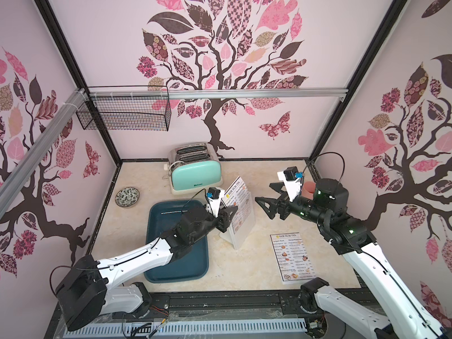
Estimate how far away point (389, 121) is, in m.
0.760
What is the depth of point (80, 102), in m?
0.860
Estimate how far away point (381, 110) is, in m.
0.793
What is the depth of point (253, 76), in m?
0.911
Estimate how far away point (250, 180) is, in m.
1.136
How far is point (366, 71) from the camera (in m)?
0.859
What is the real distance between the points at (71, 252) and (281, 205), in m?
0.850
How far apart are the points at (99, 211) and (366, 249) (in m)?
1.106
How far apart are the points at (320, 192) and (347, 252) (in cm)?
14.3
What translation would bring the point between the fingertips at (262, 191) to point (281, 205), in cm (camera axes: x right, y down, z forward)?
2.7, 3.0, -9.7
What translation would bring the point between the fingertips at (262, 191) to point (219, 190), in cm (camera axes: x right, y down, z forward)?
-13.9, -0.7, -1.9
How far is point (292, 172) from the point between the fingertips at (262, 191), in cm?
14.4
